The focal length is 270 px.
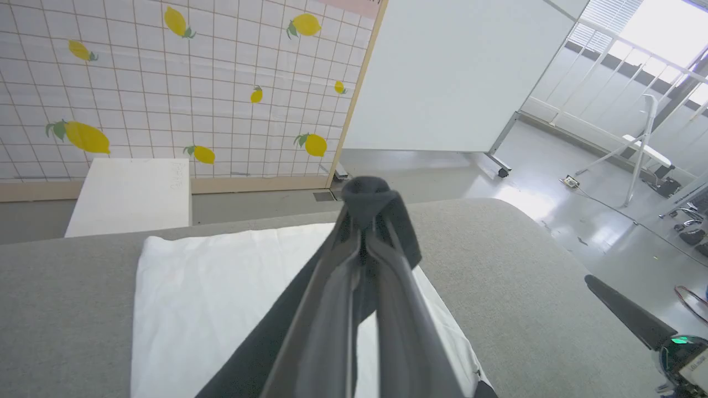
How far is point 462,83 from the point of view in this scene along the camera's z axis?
48.98 inches

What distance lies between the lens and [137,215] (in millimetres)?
581

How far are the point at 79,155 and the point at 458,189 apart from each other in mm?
1483

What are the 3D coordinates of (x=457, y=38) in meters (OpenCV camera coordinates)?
(0.418, -0.595, 1.071)

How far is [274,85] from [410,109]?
687mm

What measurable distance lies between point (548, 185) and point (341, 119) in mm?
1807

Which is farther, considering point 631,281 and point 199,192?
point 631,281

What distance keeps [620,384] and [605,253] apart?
1541mm

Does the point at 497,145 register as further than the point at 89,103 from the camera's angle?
Yes

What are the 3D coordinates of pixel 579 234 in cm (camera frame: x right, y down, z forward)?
(133.0, 27.3, 154.4)

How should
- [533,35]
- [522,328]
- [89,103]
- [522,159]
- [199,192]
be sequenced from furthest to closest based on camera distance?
[522,159], [533,35], [199,192], [89,103], [522,328]

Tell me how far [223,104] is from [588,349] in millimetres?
891

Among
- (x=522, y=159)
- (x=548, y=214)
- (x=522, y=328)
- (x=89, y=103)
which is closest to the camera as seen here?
(x=522, y=328)

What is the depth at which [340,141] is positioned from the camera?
93.3cm

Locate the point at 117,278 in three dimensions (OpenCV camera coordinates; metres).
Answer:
(-0.254, 0.098, 0.284)

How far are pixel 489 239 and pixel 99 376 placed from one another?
58.7 centimetres

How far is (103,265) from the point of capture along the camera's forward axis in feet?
0.955

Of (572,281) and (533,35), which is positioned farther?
(533,35)

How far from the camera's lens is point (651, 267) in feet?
4.977

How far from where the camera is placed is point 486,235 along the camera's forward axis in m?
0.544

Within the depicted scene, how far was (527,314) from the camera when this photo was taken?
1.336ft

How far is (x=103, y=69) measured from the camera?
55.2 centimetres

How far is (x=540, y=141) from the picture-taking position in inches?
104.10
